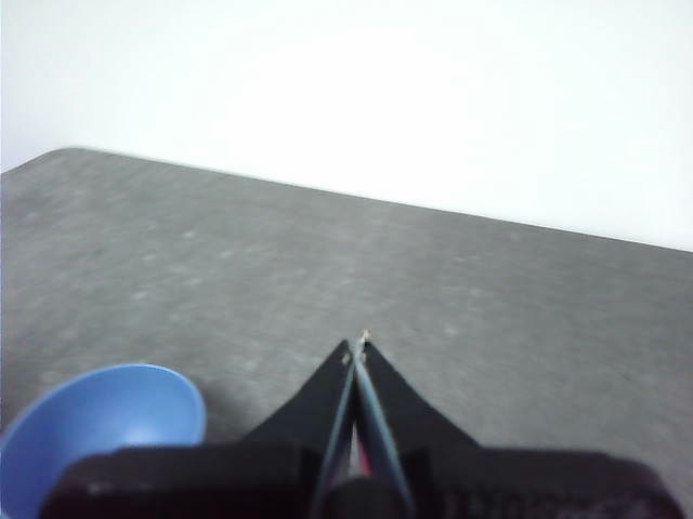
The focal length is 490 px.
Is the spot at <246, 142> more than 40 centimetres from where the picture was taken? Yes or no?
Answer:
Yes
From the camera, how far is the blue bowl seen at <103, 434> in centimeters? Round it. Digits only.
Answer:
42
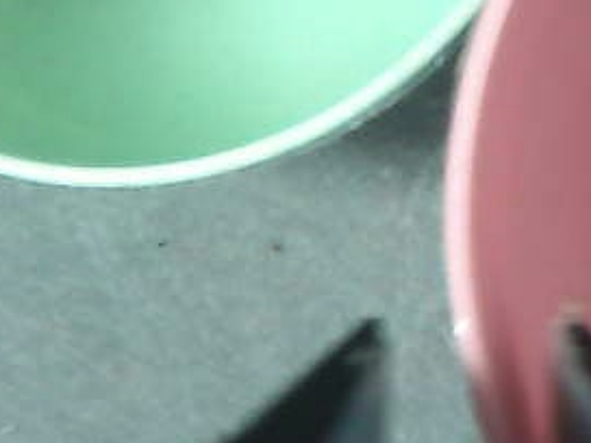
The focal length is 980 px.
Is the spot at <79, 328> more than 34 centimetres from where the picture was taken? Yes or no?
Answer:
No
From the camera, how far is the spot at <589, 166> in centimeters? Round it. Digits only.
Answer:
15
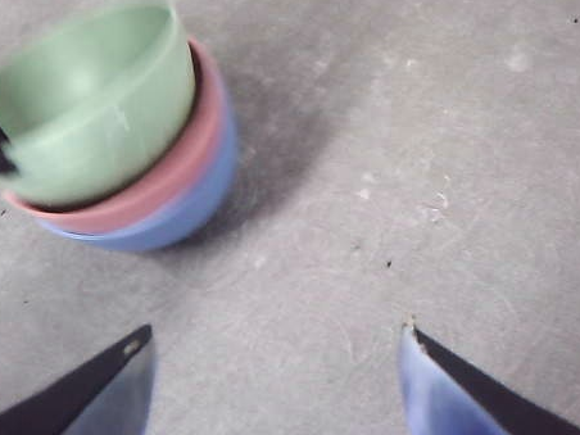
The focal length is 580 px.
Is the spot at <203, 7> more than 30 centimetres from where the picture was taken? Yes or no?
Answer:
Yes
From the camera, how far is the red bowl seen at <181, 164> in centimeters? Round it. Digits only.
Answer:
29
